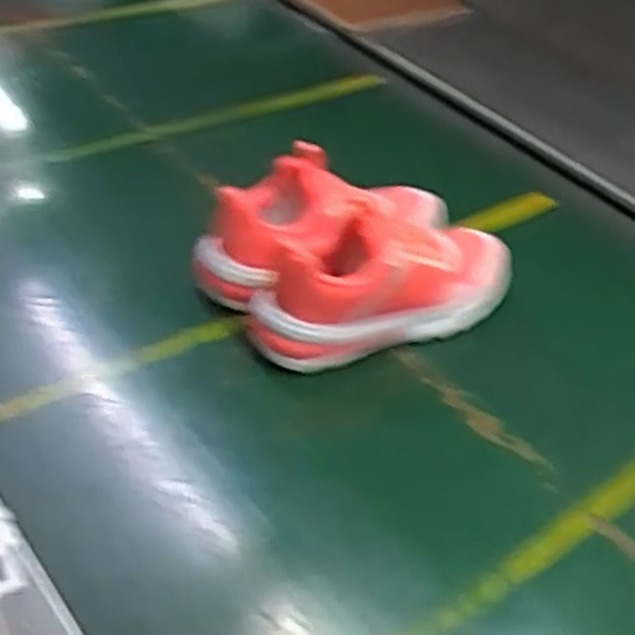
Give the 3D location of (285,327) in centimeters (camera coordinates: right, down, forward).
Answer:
(-2.8, 0.9, 77.8)

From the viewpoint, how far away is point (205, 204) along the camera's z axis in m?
1.11

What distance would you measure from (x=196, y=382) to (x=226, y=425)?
4.7cm

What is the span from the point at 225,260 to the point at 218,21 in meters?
0.84

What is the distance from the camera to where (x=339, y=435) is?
0.77 m

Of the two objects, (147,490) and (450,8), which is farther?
(450,8)

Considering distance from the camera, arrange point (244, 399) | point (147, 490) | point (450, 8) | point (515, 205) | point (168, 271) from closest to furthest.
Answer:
point (147, 490), point (244, 399), point (515, 205), point (168, 271), point (450, 8)

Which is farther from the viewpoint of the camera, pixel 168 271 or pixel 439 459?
pixel 168 271

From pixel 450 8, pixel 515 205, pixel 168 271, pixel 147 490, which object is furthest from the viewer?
pixel 450 8

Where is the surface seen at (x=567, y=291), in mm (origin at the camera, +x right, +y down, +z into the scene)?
(312, -32, 1083)

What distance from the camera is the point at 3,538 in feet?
1.93

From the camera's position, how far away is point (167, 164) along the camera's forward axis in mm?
1098

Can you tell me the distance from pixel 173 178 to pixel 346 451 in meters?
0.50

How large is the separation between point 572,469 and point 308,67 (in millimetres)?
827

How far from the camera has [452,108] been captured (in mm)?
1165

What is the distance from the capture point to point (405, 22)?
4.776 ft

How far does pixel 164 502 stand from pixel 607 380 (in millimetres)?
656

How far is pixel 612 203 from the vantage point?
1.02 meters

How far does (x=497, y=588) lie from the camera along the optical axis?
630 millimetres

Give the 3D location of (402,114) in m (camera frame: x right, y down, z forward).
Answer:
(0.108, -0.256, 1.128)

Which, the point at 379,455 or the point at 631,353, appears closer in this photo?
the point at 379,455

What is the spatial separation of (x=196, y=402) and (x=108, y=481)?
0.11 m

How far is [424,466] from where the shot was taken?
0.74 metres
